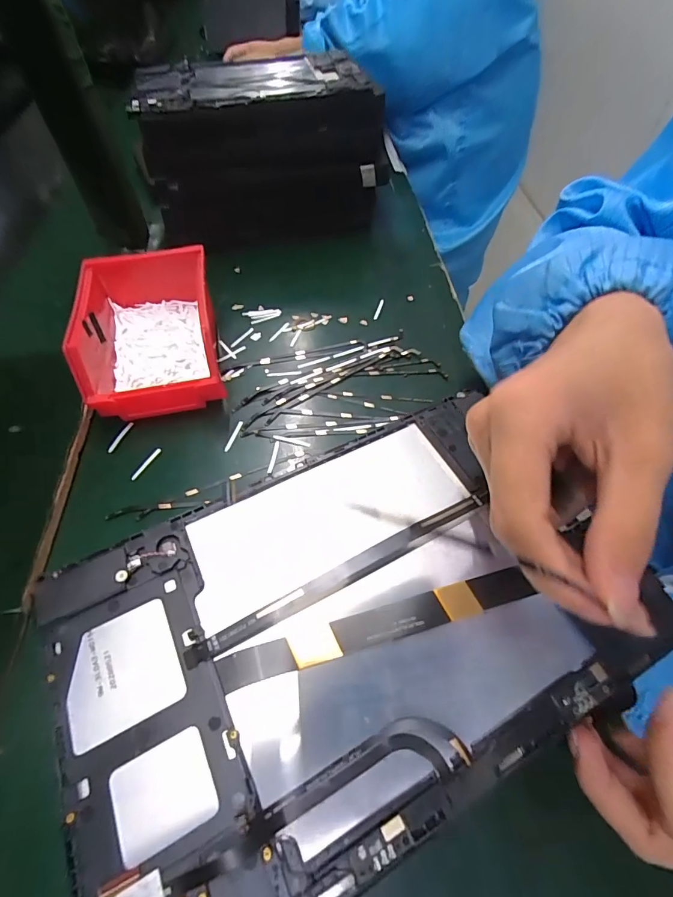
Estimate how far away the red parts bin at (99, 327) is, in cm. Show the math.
Opposite edges: (126, 255), (151, 417)
Real size ≈ 14.4 cm
Size in the image = √((151 - 126)² + (417 - 255)²) = 164 px
Focal length ≈ 410 px
Depth = focal length × real size / size in the image = 410 × 14.4 / 164 = 36.0 cm
